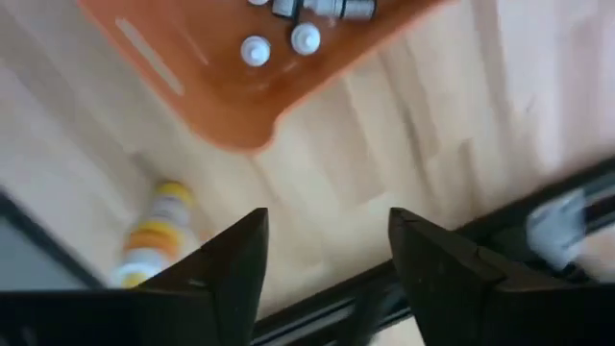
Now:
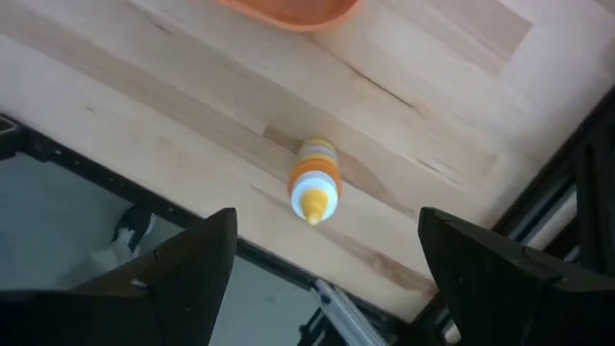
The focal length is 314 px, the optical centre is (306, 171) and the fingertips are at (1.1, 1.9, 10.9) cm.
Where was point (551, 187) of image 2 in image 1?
[334, 304]
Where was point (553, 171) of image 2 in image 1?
[343, 293]
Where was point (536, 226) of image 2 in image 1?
[309, 324]
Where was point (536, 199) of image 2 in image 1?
[321, 307]
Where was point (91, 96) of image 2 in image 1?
out of view
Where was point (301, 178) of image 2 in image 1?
[137, 253]
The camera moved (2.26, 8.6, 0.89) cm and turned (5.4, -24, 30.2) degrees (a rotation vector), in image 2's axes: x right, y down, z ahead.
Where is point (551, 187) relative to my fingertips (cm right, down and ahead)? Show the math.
Same point in image 1: (334, 304)
Lens distortion: small
Corrected for the turn = (334, 304) rotated by (-5.4, 24, -30.2) degrees = (574, 290)
Shift in y = 290 - 187 = 103 px
Pixels from centre = 290 - 171 = 119 px
Depth = (focal length × move down - pixels from centre × move ahead) / shift = (314 × 8.6 - 119 × 0.89) / 103 = (2700.4 - 105.91) / 103 = 2594.49 / 103 = 25.2 cm
Right of the camera ≈ 20.0 cm
Down from the camera ≈ 1.3 cm
Offset = (right, down, depth) - fingertips = (20.0, 1.3, 25.2) - (1.1, 1.9, 10.9) = (18.9, -0.6, 14.3) cm
If I closed now, would that point be between the fingertips? no
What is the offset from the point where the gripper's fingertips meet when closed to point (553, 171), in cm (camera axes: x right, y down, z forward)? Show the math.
Same point in image 1: (343, 293)
Lens distortion: small
Corrected for the turn = (343, 293) rotated by (-5.4, 24, -30.2) degrees = (577, 272)
Shift in y = 272 - 171 = 101 px
Pixels from centre = 272 - 171 = 101 px
Depth = (focal length × move down - pixels from centre × move ahead) / shift = (314 × 8.6 - 101 × 0.89) / 101 = (2700.4 - 89.89) / 101 = 2610.51 / 101 = 25.8 cm
Right of the camera ≈ 20.7 cm
Down from the camera ≈ 0.0 cm
Offset = (right, down, depth) - fingertips = (20.7, 0.0, 25.8) - (1.1, 1.9, 10.9) = (19.6, -1.9, 14.9) cm
If I closed now, would that point be between the fingertips? no
